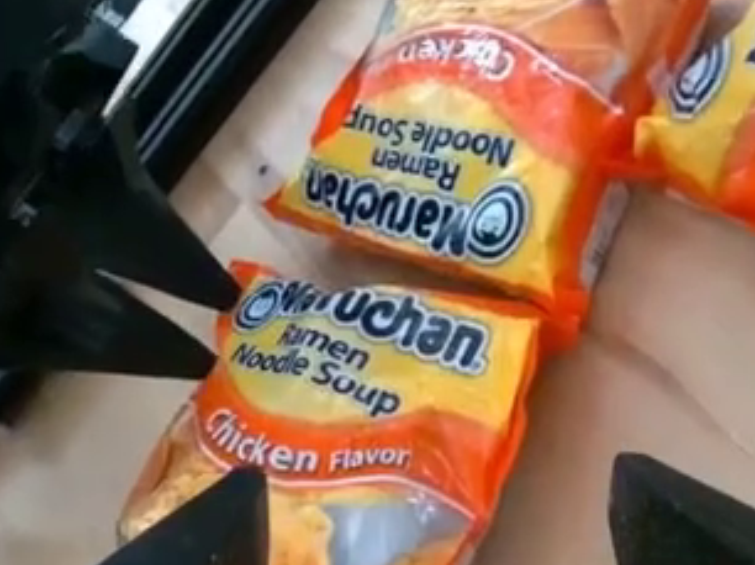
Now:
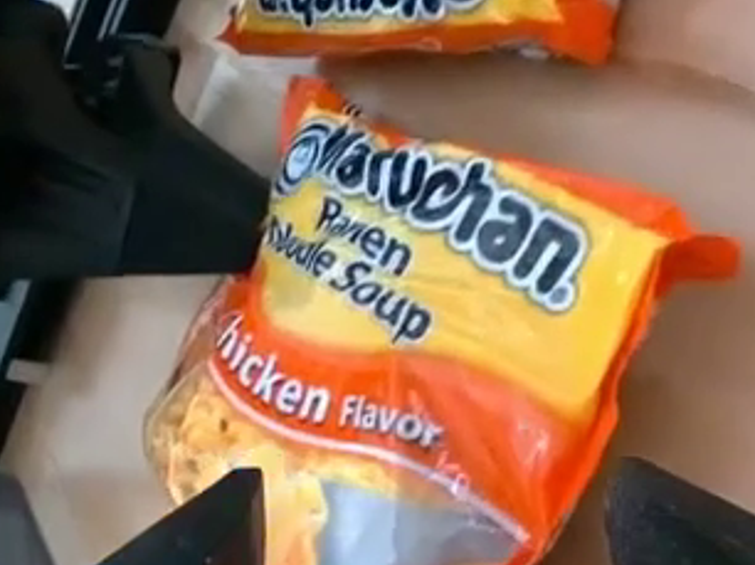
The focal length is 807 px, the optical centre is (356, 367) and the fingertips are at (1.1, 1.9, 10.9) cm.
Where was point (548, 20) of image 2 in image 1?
[544, 293]
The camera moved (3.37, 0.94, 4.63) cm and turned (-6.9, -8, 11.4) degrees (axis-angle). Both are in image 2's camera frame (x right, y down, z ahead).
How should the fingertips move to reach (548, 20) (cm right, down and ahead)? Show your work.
In image 1: (544, 293)
Lens distortion: small
With the camera's turn undone = (544, 293) rotated by (6.9, 8, -11.4) degrees = (643, 138)
Disparity in y = 138 − 20 = 118 px
Pixels from centre = 138 − 367 = -229 px
Depth = (focal length × move down − pixels from centre × move ahead) / disparity = (807 × 0.94 − (-229) × 4.63) / 118 = (758.58 − (-1060.27)) / 118 = 1818.85 / 118 = 15.4 cm
Right of the camera = (x − centre x) × depth / focal length = (548 − 356) × 15.4 / 807 = 3.7 cm
Down from the camera = (y − centre y) × depth / focal length = (20 − 367) × 15.4 / 807 = -6.6 cm
From the fingertips = (right, down, depth) − fingertips = (3.7, -6.6, 15.4) − (1.1, 1.9, 10.9) = (2.6, -8.5, 4.5) cm
Is that point where the fingertips would close? no
